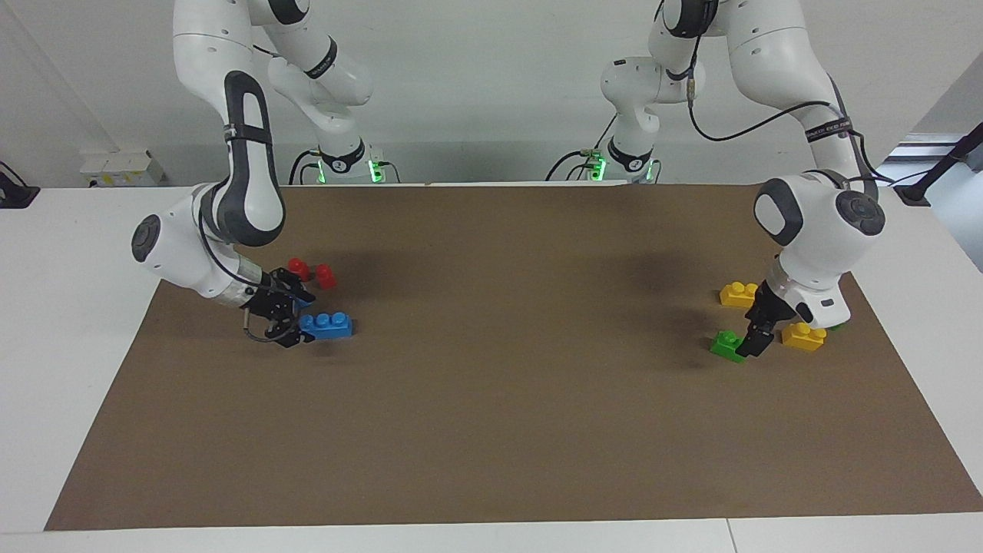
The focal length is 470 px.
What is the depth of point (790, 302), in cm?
74.1
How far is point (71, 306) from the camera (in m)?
1.005
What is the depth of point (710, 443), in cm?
86.2
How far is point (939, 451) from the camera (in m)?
0.869
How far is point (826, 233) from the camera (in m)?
0.651
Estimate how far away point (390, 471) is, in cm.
83.0
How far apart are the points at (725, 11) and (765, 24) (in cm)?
8.5
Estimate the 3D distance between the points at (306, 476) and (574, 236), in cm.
76.6
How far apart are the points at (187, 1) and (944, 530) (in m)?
1.467
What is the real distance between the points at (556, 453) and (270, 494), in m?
0.499
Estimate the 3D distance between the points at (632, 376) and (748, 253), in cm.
45.3
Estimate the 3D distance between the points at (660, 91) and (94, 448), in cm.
137.6
